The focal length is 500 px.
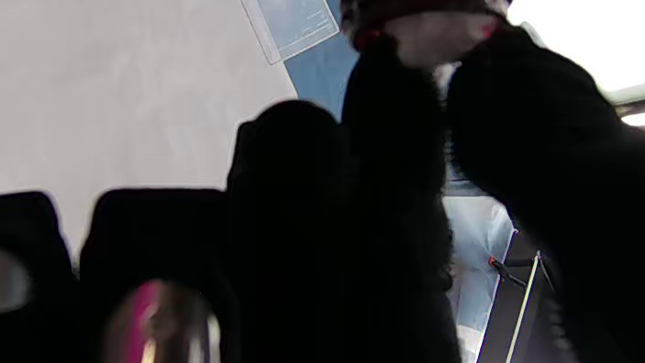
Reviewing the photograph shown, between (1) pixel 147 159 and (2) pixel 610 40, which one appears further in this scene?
(2) pixel 610 40

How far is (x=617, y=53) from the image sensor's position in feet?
10.282

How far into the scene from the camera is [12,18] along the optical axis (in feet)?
1.625

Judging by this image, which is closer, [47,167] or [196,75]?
[47,167]

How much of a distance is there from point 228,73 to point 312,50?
218 mm

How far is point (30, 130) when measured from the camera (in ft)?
1.675

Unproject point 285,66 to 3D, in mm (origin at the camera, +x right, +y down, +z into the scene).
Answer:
(-65, -199, 853)

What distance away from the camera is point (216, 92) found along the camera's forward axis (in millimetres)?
725

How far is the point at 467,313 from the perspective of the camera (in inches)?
48.45

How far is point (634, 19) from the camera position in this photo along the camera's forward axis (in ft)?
9.838

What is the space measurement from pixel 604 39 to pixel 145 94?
3.154 m

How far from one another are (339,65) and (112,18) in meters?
0.486

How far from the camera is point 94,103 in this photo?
0.571m

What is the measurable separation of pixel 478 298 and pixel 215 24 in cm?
89.2

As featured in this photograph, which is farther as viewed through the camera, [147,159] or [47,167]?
[147,159]

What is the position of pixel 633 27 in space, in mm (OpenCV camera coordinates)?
(1700, -873, 3022)

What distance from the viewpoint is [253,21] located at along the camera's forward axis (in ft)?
2.611
